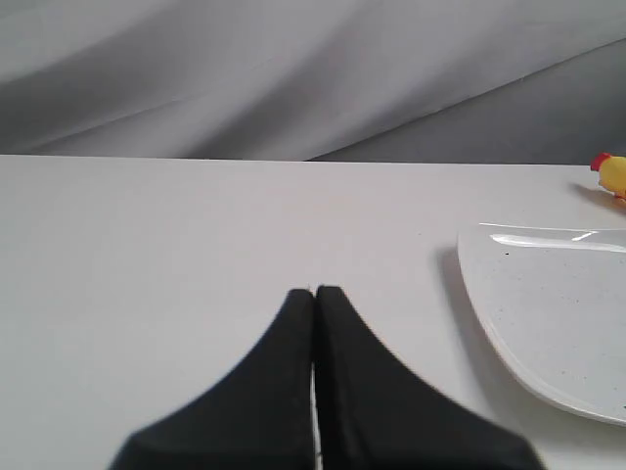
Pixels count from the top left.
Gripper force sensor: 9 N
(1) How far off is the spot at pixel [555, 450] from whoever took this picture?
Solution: 278 mm
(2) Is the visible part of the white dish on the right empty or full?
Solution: Empty
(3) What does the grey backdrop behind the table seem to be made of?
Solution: It seems to be made of fabric.
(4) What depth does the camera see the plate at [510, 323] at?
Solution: 364 mm
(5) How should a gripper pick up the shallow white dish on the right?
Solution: Grip it gently by the rim and keep it level.
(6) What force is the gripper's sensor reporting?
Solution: 9 N
